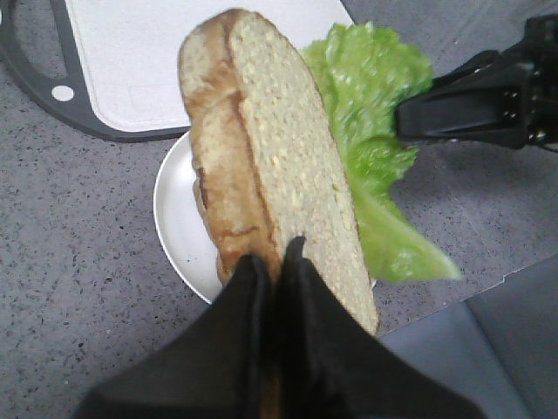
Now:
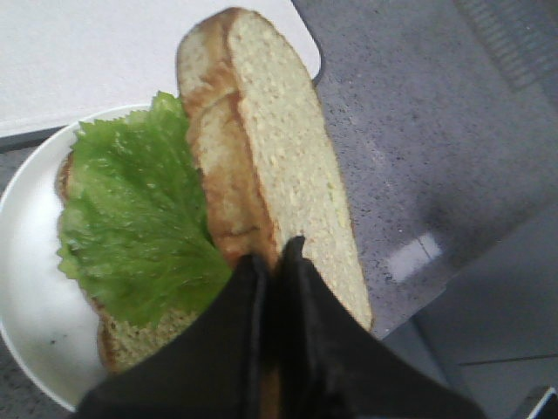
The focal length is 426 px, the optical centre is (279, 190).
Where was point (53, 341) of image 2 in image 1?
[188, 261]
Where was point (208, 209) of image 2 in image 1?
moved
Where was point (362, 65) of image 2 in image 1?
hidden
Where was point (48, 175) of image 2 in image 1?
[189, 155]
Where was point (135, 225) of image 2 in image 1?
hidden
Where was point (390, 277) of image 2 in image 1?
hidden
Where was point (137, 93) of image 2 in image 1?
hidden
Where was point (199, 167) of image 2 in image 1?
moved
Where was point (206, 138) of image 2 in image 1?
moved
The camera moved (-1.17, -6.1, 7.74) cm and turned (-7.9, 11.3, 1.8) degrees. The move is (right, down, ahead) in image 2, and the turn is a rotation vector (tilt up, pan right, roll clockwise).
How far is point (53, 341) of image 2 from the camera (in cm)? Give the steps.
In image 1: (188, 261)
Lens distortion: small
With the camera's turn undone = (188, 261) rotated by (7.9, -11.3, -1.8) degrees = (98, 208)
Shift in y = 208 − 341 = -133 px
Pixels from centre = 208 − 190 = 18 px
Depth = (focal length × move down − pixels from centre × move ahead) ÷ shift = (426 × (-6.1) − 18 × 7.74) ÷ (-133) = (-2598.6 − 139.32) ÷ (-133) = -2737.92 ÷ (-133) = 20.6 cm
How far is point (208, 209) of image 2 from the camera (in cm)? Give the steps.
In image 1: it moved, so can't triangulate
Estimated depth ≈ 11.9 cm
